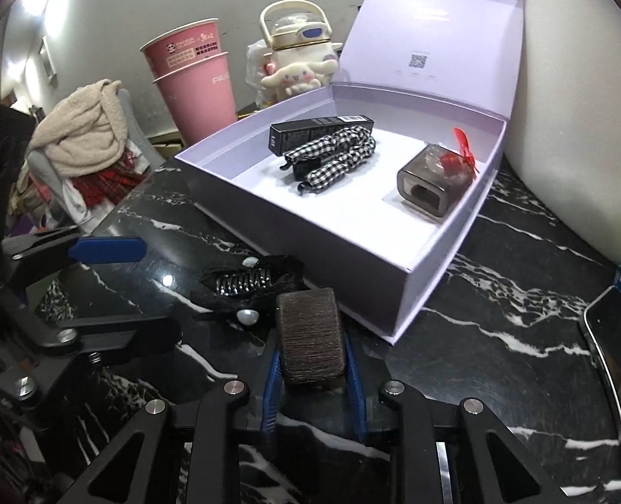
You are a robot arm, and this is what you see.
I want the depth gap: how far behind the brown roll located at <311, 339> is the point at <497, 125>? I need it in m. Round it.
Approx. 0.09 m
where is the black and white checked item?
it's inside the open lilac box, next to a slim black carton.
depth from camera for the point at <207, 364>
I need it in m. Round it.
Approx. 0.14 m
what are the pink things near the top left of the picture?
stacked paper cups
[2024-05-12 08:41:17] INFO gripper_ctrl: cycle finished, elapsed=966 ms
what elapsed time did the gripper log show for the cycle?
the log shows an elapsed time of 966 ms.
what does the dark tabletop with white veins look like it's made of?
marble or similar stone
